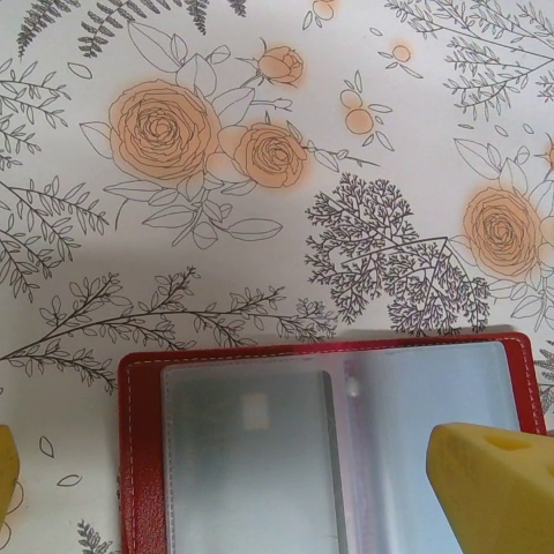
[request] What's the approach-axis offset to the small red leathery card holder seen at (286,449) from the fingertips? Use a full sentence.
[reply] The approach depth from the fingertips to the small red leathery card holder seen at (286,449) is about 3.5 centimetres.
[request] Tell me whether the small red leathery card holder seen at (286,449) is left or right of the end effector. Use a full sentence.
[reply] The small red leathery card holder seen at (286,449) is positioned to the gripper's right.
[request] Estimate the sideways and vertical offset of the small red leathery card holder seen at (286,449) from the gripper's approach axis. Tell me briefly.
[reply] The gripper should go 1.6 centimetres right and 3.9 centimetres down.
